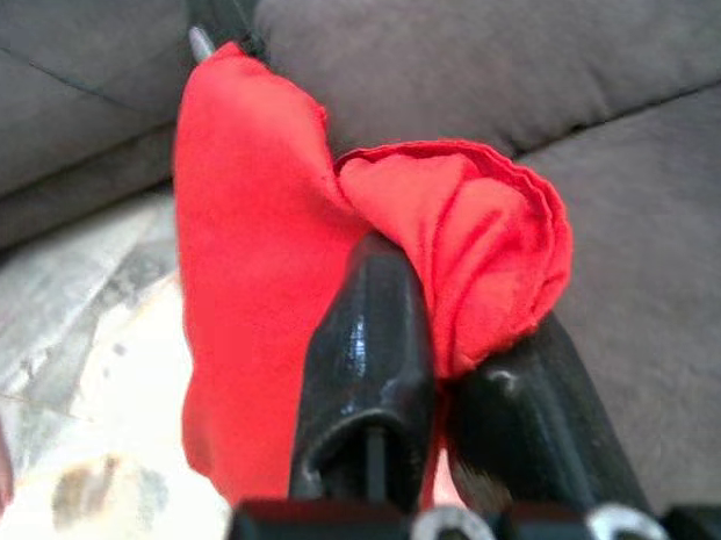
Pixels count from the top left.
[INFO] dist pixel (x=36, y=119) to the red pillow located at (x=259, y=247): 37.0 inches
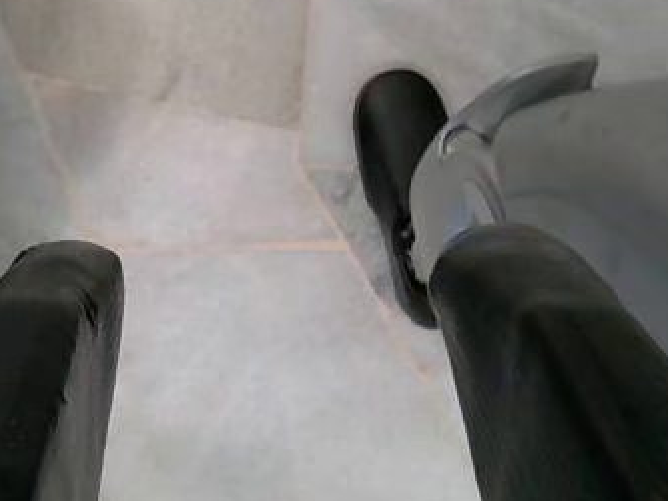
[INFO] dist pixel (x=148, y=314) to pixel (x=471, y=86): 12.0 inches
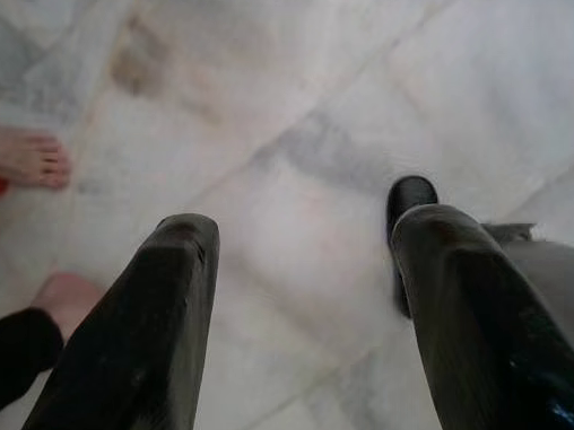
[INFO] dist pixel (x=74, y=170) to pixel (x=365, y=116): 17.9 inches
